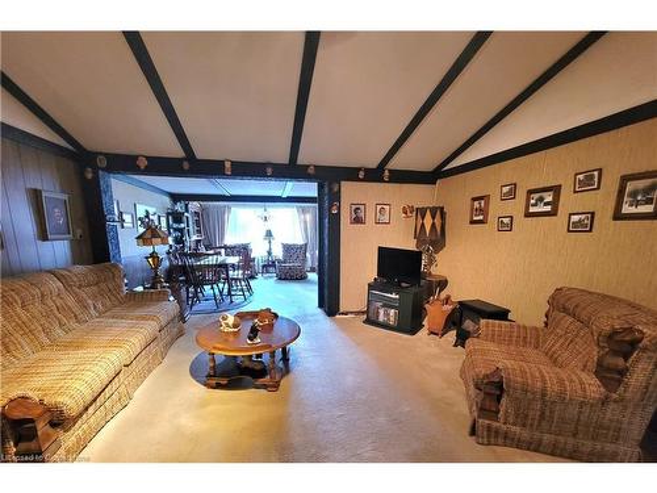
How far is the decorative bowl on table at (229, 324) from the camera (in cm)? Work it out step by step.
Endpoints: (219, 323), (240, 323)
Physical size ≈ 19.7 cm
Size in the image = 240 - 219 = 21 px
Focal length ≈ 240 px
Distance = focal length × physical size / size in the image = 240 × 19.7 / 21 = 225.1 cm
